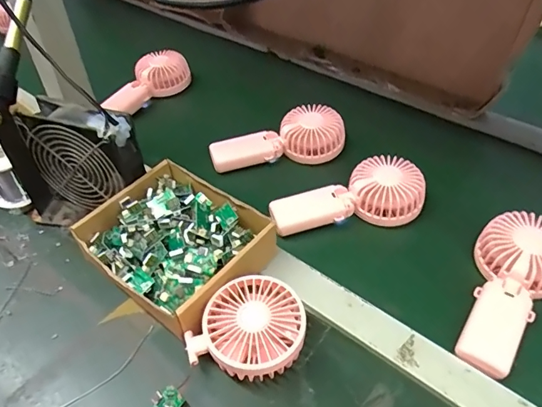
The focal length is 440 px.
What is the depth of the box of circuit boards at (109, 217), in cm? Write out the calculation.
Edge pixels: (83, 217), (199, 333)
Real size ≈ 17.2 cm
Apparent size = √((199 − 83)² + (333 − 217)²) = 164 px
Distance = focal length × real size ÷ apparent size = 440 × 17.2 ÷ 164 = 46.1 cm
